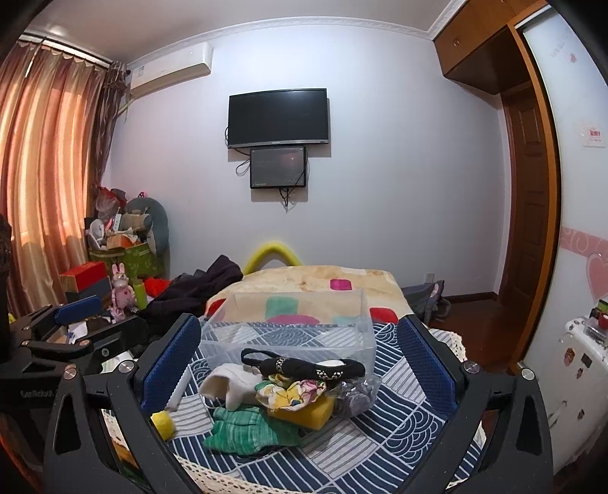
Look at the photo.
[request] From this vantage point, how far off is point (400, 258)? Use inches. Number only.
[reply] 67.2
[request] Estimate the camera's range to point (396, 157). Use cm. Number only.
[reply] 152.7
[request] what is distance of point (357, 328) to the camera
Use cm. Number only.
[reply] 41.6
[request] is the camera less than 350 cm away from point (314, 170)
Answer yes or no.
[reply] yes
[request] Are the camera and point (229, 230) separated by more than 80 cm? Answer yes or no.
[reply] yes
